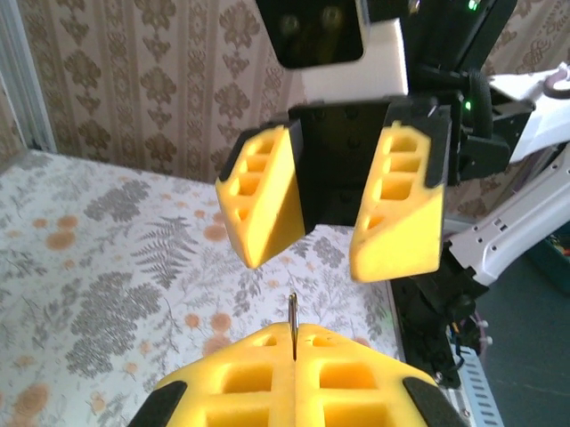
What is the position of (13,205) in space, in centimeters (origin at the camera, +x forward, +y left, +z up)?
(57.1, 45.6, 1.5)

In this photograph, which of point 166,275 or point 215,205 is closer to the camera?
point 166,275

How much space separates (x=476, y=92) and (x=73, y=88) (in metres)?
0.720

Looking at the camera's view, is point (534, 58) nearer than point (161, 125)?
Yes

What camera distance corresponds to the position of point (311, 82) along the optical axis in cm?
16.7

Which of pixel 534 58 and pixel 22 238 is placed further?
pixel 534 58

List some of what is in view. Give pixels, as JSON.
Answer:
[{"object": "thin metal keyring", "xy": [292, 322]}]

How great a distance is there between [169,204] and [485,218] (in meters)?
0.516

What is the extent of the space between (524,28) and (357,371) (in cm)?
69.0

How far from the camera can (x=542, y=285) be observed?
661 mm

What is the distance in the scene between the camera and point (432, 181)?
0.116 meters

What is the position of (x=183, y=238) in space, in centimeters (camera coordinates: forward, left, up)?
(58.8, 17.8, -4.2)

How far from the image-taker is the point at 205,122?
69.5 cm

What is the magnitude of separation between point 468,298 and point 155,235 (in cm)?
47.9

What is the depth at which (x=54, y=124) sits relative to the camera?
72.3cm

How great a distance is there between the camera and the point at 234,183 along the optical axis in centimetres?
14.2

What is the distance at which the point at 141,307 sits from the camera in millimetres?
477

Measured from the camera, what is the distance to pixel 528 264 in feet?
2.300
